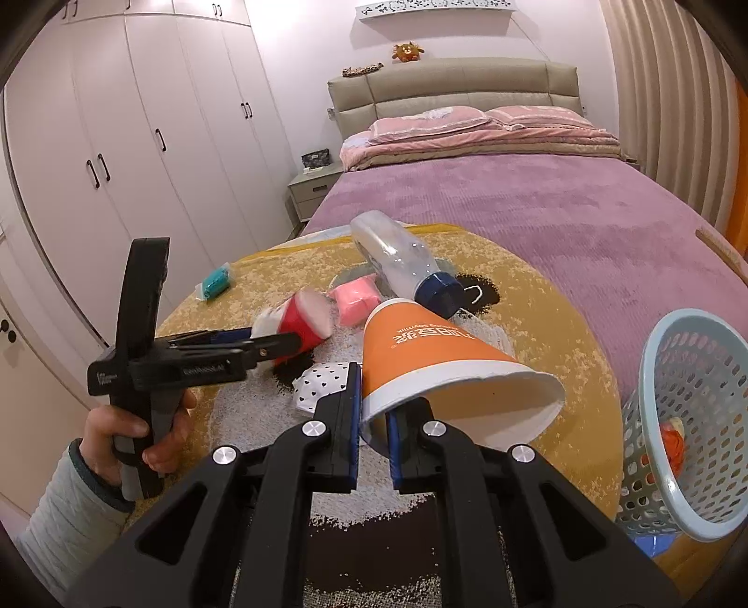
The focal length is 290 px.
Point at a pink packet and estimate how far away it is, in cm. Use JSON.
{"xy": [356, 299], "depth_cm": 26.8}
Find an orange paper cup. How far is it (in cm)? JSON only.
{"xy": [435, 356], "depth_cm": 10.3}
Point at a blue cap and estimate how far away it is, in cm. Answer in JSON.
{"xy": [441, 294], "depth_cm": 22.1}
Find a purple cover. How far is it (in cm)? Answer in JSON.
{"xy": [514, 196], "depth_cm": 84.2}
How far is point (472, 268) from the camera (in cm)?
28.5
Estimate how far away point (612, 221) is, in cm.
62.6
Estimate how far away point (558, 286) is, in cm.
49.6
